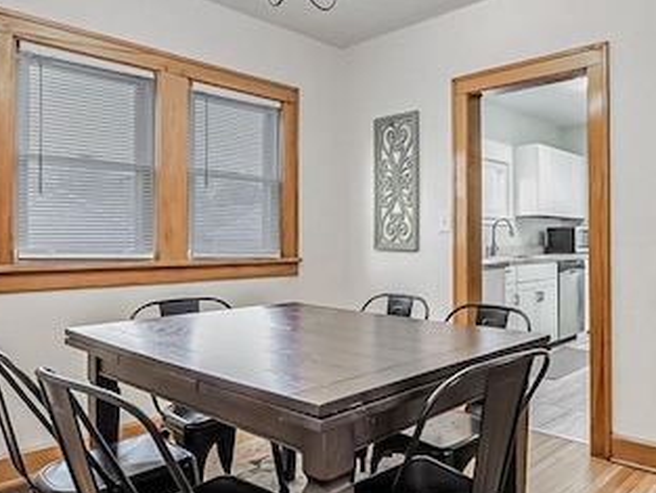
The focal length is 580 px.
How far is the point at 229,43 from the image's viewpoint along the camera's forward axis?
3787 millimetres

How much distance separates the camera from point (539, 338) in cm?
180

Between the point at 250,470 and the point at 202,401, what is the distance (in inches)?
61.6

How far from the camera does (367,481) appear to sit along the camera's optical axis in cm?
158

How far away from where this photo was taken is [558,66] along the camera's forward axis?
315 cm

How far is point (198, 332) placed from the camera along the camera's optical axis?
6.77 feet

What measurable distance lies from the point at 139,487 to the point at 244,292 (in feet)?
7.04

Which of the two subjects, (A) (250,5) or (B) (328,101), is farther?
(B) (328,101)

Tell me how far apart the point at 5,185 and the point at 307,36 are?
7.47ft

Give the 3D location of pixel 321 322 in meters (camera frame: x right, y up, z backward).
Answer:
(-0.02, -0.31, -2.32)

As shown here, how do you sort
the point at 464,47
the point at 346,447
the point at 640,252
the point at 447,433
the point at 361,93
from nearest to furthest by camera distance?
1. the point at 346,447
2. the point at 447,433
3. the point at 640,252
4. the point at 464,47
5. the point at 361,93

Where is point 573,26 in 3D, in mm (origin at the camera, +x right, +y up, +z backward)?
(1350, 1195, -3120)

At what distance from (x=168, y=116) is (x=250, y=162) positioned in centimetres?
66

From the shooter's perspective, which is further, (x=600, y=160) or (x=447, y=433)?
(x=600, y=160)

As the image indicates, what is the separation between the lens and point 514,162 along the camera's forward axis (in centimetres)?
624

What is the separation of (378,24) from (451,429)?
9.38 ft

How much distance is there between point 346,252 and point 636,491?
8.43 feet

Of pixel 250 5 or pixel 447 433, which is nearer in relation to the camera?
pixel 447 433

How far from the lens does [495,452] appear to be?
4.27ft

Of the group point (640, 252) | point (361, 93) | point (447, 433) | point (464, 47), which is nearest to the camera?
point (447, 433)

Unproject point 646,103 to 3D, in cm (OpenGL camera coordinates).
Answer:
(160, 71, -281)

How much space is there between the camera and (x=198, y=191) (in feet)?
12.0

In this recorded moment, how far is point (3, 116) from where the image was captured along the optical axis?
2877mm
